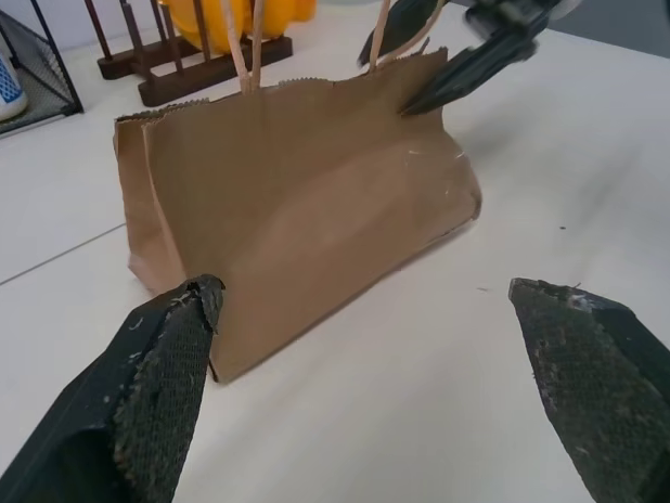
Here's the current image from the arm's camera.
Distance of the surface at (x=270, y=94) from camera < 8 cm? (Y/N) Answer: N
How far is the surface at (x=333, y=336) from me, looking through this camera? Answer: 25.4 cm
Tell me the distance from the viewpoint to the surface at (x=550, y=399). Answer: 8.6 cm
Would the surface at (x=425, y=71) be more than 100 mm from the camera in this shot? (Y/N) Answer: Y
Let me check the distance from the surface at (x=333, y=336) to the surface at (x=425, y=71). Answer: 16.8 cm
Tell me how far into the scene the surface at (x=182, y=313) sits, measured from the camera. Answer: 8.0 cm
